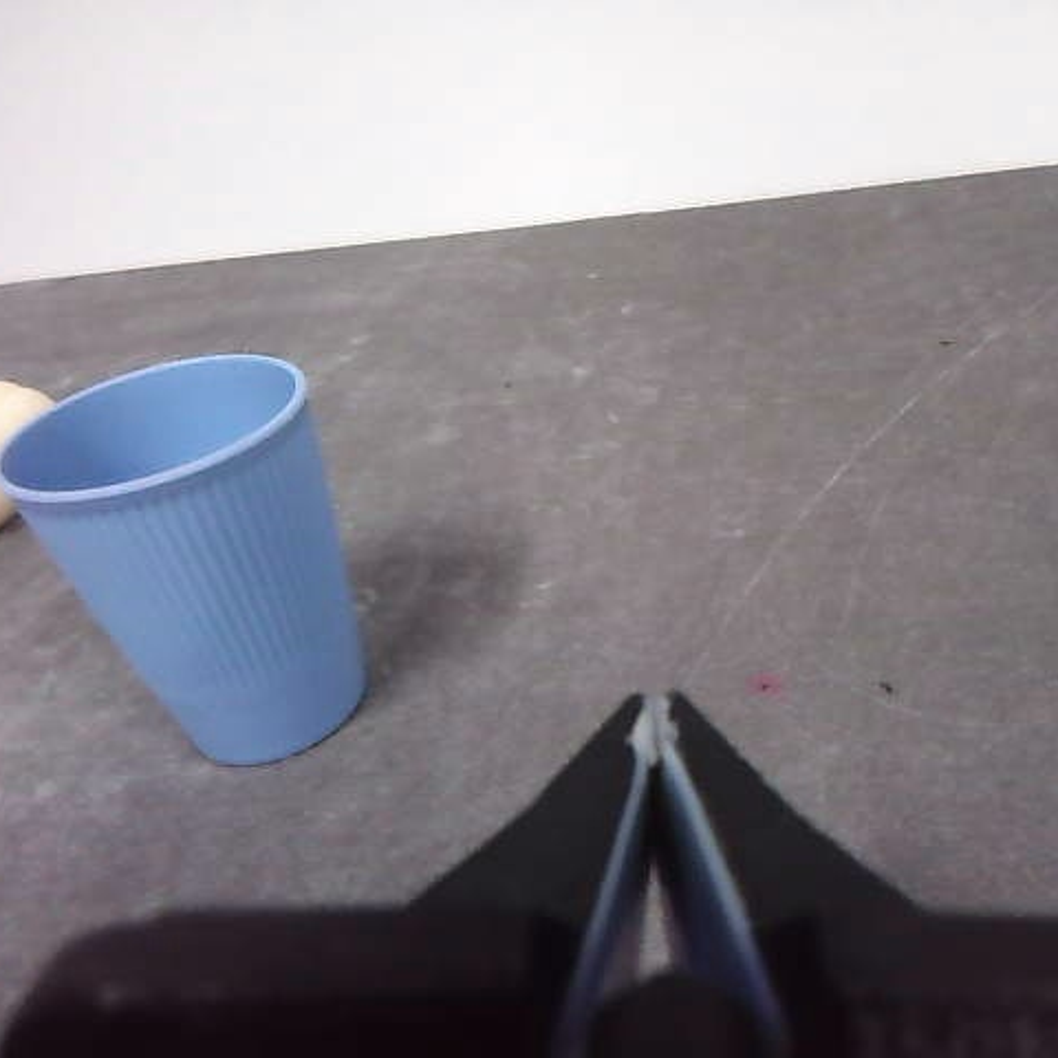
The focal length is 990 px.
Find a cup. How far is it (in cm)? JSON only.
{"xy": [170, 490], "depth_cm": 24.5}
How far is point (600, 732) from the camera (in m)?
0.116
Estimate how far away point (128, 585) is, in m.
0.255
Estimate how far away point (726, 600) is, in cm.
34.1
